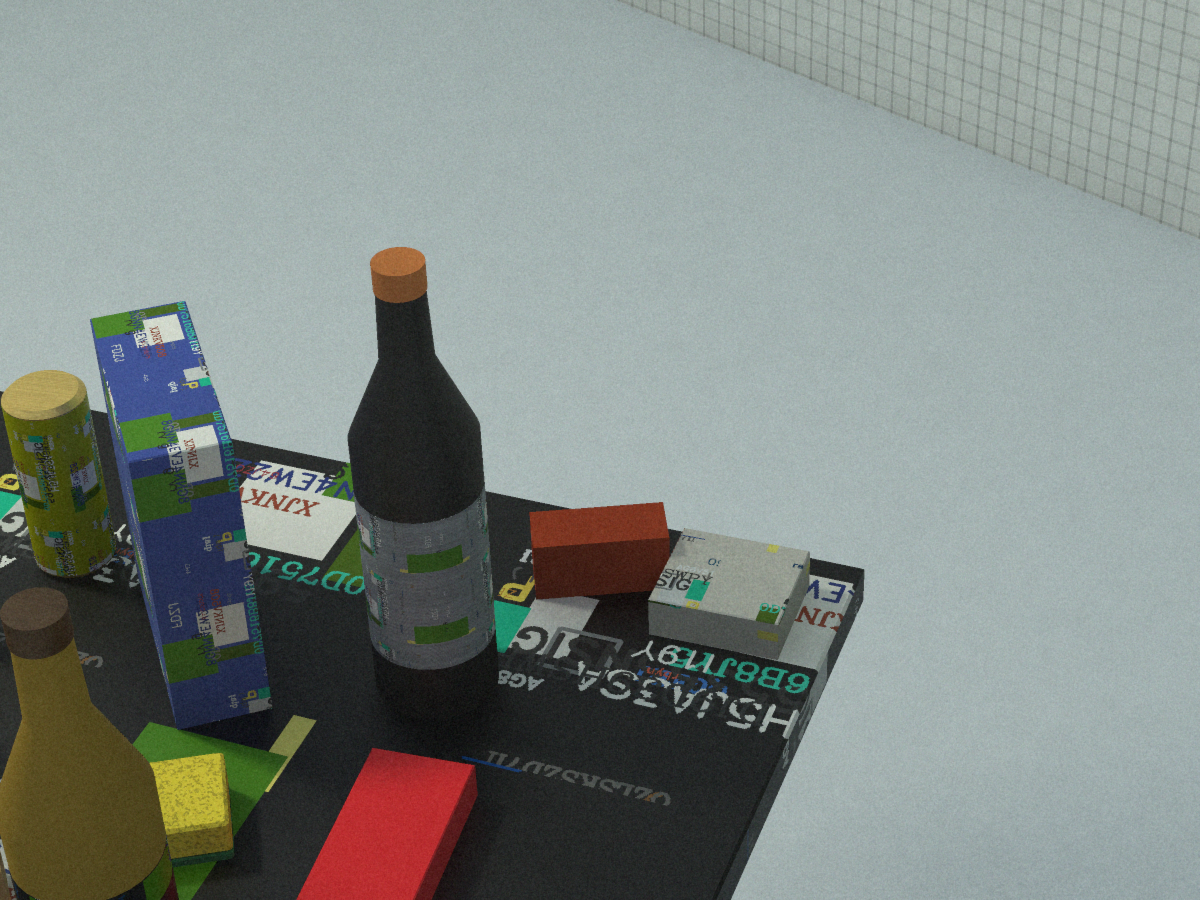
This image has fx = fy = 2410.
(1) Seen from the camera, which is farther off, the box at pixel column 183, row 513 or the point at column 585, row 504? Answer in a sentence.
Solution: Between the point at column 585, row 504 and the box at pixel column 183, row 513, the one that lies farther from the camera is the point at column 585, row 504.
(2) How far are the point at column 126, row 456 and the point at column 568, row 500 from each other? Answer in a sentence.
Solution: As the crow flies, the point at column 126, row 456 to the point at column 568, row 500 is 1.8 m.
(3) what is distance of the point at column 568, row 500 to the camera
Answer in a sentence.
Solution: The point at column 568, row 500 lies at roughly 3.1 m from the camera.
(4) Check whether the distance from the camera to the bottle at pixel column 421, row 511 is below 2 m.
Solution: yes
